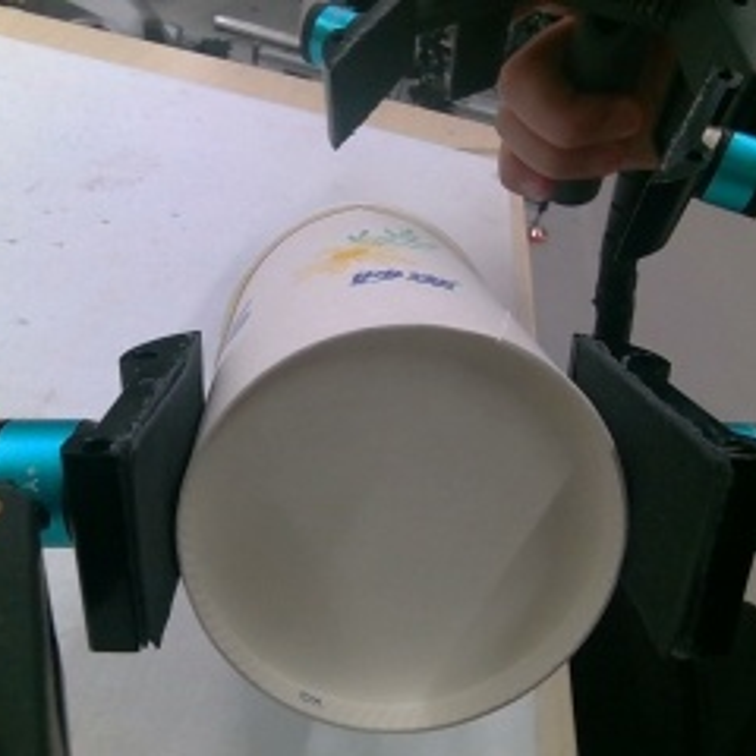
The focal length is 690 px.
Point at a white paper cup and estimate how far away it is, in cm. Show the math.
Position in the image: (401, 530)
Edge pixels: (209, 632), (540, 350)
Size in pixels = √((540 - 209)² + (632 - 350)²) = 435 px
Real size ≈ 5.2 cm
Distance = focal length × real size / size in pixels = 690 × 5.2 / 435 = 8.2 cm
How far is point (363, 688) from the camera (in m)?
0.09
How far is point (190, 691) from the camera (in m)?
0.17
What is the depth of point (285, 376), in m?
0.08
